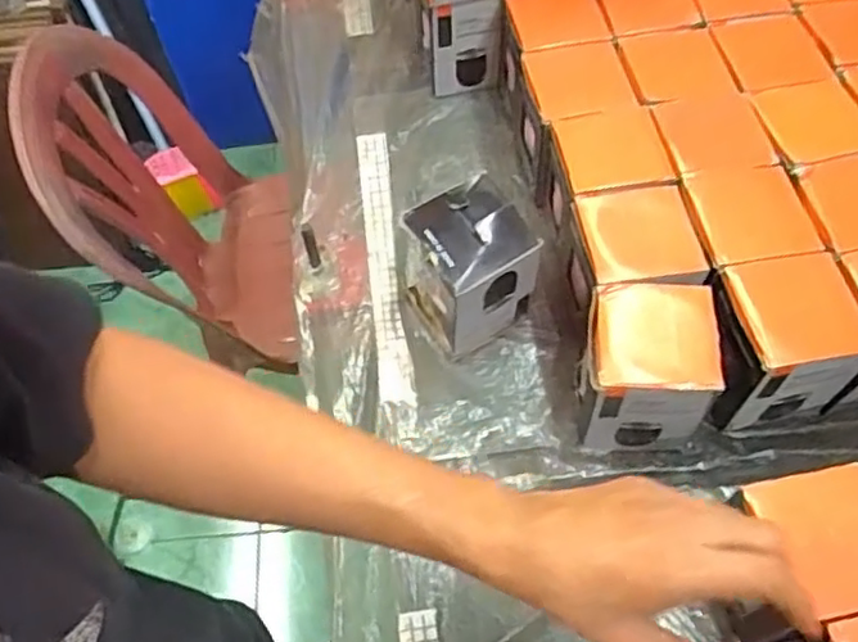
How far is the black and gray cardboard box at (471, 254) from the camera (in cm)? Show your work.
Endpoints: (419, 203), (510, 326)
Actual size: about 13.4 cm
Size in pixels = sqrt((510 - 419)^2 + (326 - 203)^2) = 153 px
Focal length: about 760 px
Depth = focal length * actual size / size in pixels = 760 * 13.4 / 153 = 66.6 cm
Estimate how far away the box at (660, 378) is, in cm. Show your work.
Endpoints: (651, 283), (651, 448)
Actual size: about 13.3 cm
Size in pixels = 448 - 283 = 165 px
Depth = focal length * actual size / size in pixels = 760 * 13.3 / 165 = 61.3 cm
